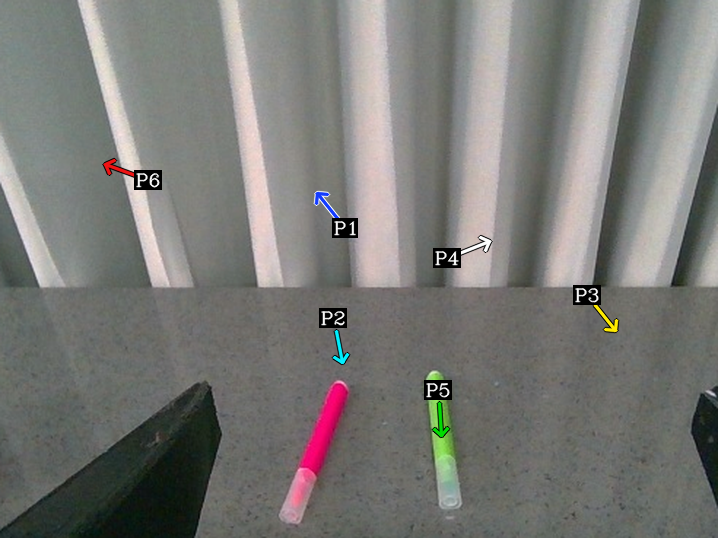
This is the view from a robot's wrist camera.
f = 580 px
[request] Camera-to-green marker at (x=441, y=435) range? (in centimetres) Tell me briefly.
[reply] Around 44.3 cm.
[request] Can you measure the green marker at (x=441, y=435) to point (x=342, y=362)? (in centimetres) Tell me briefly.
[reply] About 14.1 cm, straight-line.
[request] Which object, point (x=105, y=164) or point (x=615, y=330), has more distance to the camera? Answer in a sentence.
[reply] I'd go with point (x=105, y=164).
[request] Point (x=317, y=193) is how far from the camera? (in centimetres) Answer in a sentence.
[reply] It's 66.7 cm away.
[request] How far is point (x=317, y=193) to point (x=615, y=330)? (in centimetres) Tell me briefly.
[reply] About 35.4 cm apart.
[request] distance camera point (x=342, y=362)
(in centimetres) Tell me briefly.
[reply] Roughly 55.3 cm.
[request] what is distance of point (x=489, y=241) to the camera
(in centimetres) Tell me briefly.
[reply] Approximately 63.6 cm.
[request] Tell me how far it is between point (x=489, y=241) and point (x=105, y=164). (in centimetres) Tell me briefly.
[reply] approx 43.5 cm
